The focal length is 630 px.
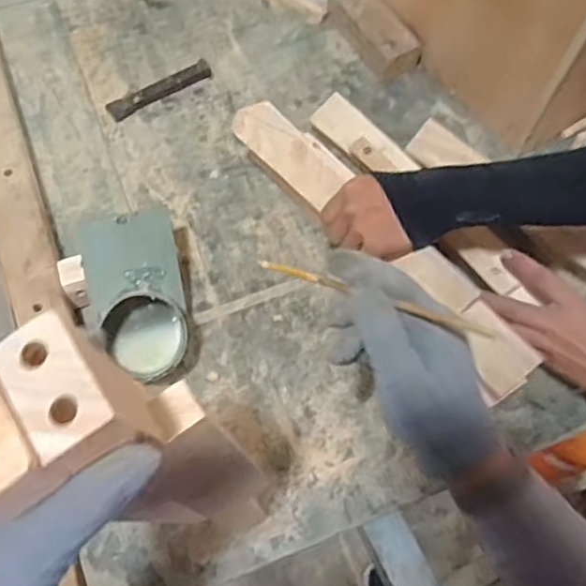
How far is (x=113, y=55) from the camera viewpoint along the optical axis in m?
0.81

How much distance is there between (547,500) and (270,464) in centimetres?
28.4

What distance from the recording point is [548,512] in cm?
35.9

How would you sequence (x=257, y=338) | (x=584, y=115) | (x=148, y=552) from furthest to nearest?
(x=584, y=115) → (x=257, y=338) → (x=148, y=552)

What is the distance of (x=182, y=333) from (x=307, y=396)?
0.14 metres

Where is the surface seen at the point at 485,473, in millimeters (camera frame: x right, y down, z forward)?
(103, 97, 359)

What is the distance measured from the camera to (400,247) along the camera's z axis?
0.56 metres

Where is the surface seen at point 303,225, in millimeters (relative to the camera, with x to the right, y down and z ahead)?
(10, -76, 706)

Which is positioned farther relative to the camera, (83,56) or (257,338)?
(83,56)

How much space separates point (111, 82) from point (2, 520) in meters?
0.70

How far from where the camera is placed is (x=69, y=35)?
828mm

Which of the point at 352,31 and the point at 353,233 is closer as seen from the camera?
the point at 353,233

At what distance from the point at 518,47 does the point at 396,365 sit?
1.621ft

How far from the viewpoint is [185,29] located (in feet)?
2.76

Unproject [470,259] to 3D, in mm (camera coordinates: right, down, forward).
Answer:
(172, -34, 639)

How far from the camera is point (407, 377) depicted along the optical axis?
35.0 centimetres

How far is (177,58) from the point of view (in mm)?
815

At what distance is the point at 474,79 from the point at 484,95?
2.2 centimetres

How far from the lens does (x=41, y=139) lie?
0.74 m

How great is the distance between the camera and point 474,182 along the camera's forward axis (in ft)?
1.77

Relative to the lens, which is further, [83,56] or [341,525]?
[83,56]

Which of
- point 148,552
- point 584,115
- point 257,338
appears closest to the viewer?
point 148,552

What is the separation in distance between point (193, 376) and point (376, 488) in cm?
20.0
